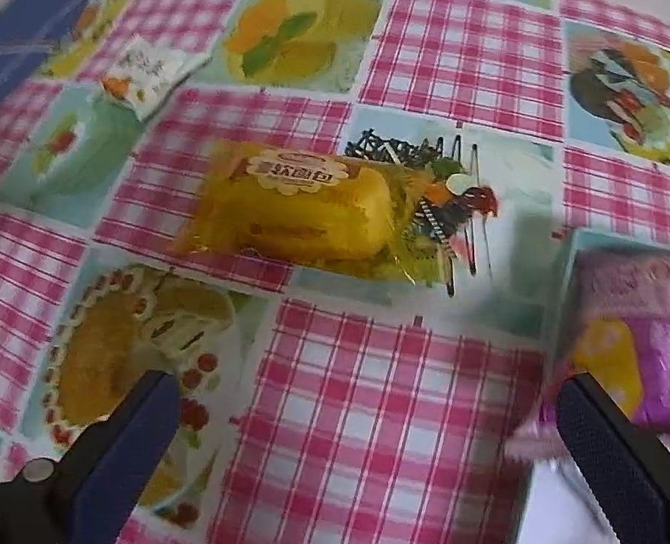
Prompt: Tell me how far into the scene the spot at pixel <515, 414> sits, measured from the camera.
1. 9cm
2. 30cm
3. 5cm
4. 17cm
Response: 4

Prompt: Tell me how far into the scene the spot at pixel <103, 256> sits, measured from the camera.
1. 38cm
2. 22cm
Response: 2

Prompt: Tell me how far into the scene the spot at pixel <74, 391> sits, measured from the camera.
1. 13cm
2. 9cm
3. 7cm
4. 19cm
Response: 4

Prompt: Tell me how far into the scene the spot at pixel <369, 341> sits, measured from the camera.
1. 19cm
2. 58cm
3. 33cm
Response: 1

Prompt: Tell me how far into the scene the spot at pixel <248, 370> sits, measured from the camera.
1. 19cm
2. 40cm
Response: 1

Prompt: Tell me how far into the scene the spot at pixel <57, 364> sits, measured from the camera.
1. 94cm
2. 56cm
3. 20cm
4. 33cm
Response: 3

Prompt: How much is the distance from the spot at pixel <74, 391> to the spot at pixel <442, 404>?
1. 17cm
2. 9cm
Response: 1

Prompt: Tell me the distance from the viewpoint to the spot at pixel <442, 404>.
1. 17cm
2. 54cm
3. 31cm
Response: 1

